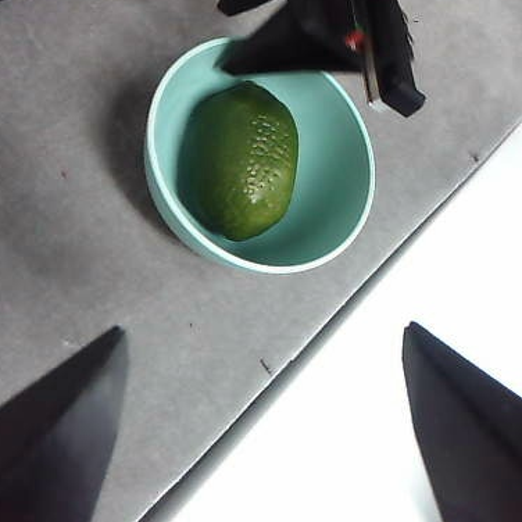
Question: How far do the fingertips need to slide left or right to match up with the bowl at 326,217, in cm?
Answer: right: 3.0 cm

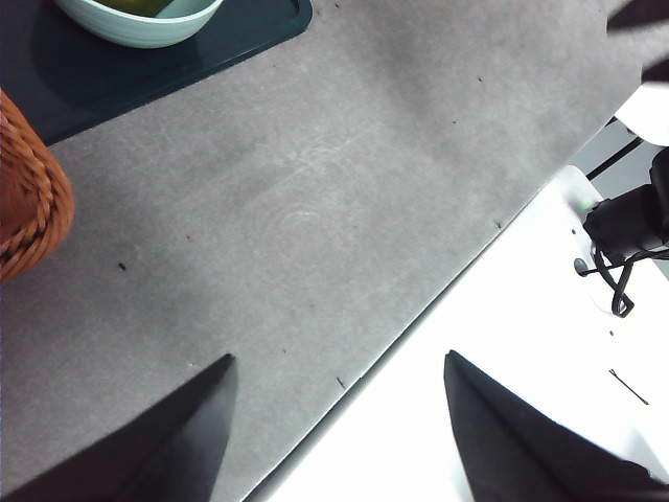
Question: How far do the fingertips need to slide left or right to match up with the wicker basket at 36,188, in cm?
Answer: left: 14.3 cm

